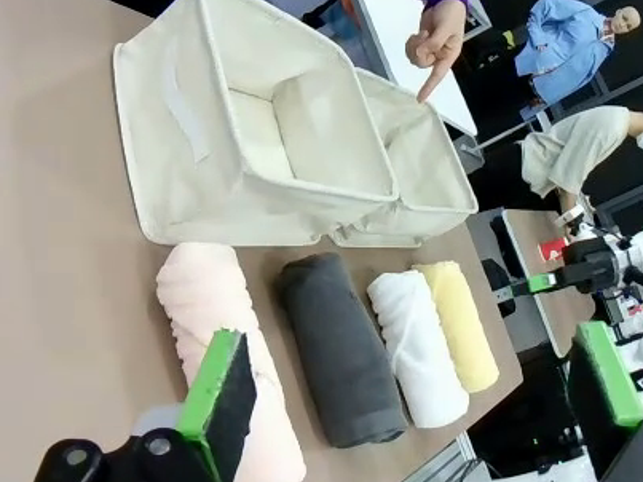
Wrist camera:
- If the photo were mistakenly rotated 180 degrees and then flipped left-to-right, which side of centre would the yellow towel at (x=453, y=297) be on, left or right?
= right
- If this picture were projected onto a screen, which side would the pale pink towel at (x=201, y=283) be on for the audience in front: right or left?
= left
